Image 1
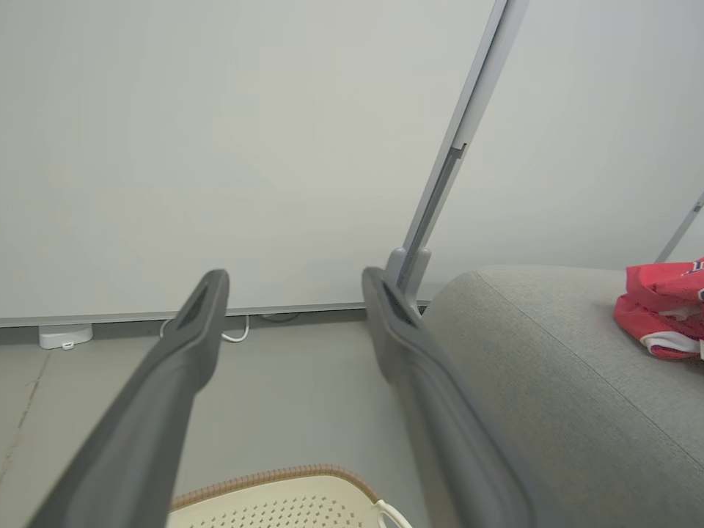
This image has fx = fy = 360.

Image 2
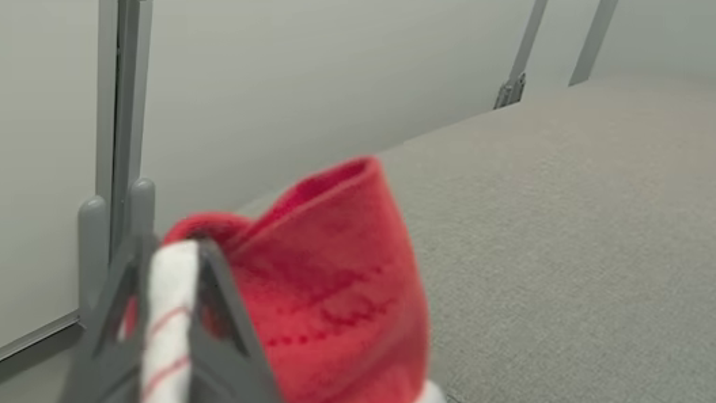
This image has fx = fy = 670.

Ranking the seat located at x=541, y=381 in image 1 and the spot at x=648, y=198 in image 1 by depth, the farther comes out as the spot at x=648, y=198 in image 1.
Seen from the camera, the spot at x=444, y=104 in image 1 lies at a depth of 28.5 inches.
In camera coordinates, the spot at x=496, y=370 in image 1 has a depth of 21.2 inches.
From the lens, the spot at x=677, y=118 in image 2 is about 37.6 inches away.
